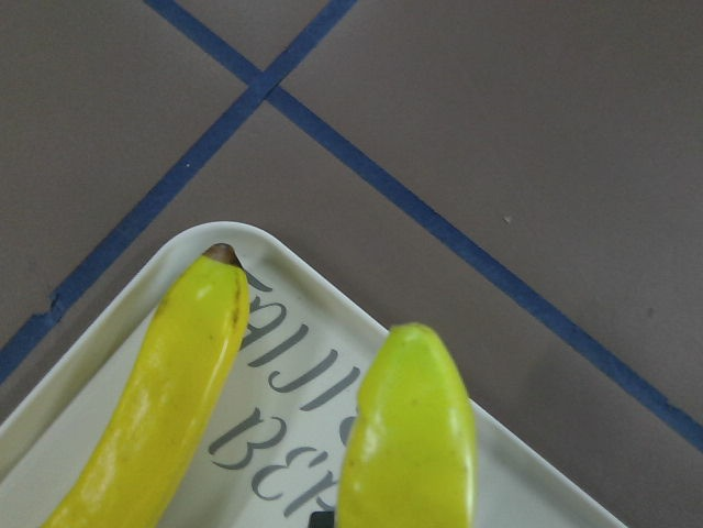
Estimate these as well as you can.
Prompt: How far away does point x=149, y=131 sit from the point where this was shot?
Response: ~0.231m.

Prompt: Distance of point x=449, y=296 from the lens?
Response: ~0.229m.

Prompt: What depth does the camera see point x=129, y=275 at?
Response: ~0.219m.

Prompt: What's the straight distance from point x=38, y=68 over to point x=449, y=296?
Response: ~0.213m.

Prompt: Estimate the distance between the camera and point x=576, y=482.
Response: ~0.220m.

